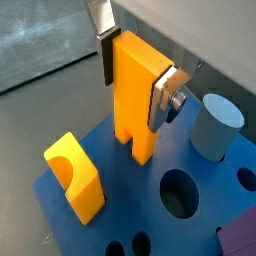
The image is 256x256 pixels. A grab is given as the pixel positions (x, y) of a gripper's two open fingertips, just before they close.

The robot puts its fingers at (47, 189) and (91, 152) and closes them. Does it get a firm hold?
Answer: Yes

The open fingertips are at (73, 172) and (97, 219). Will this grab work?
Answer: No

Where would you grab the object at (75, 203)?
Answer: [[62, 199], [98, 163]]

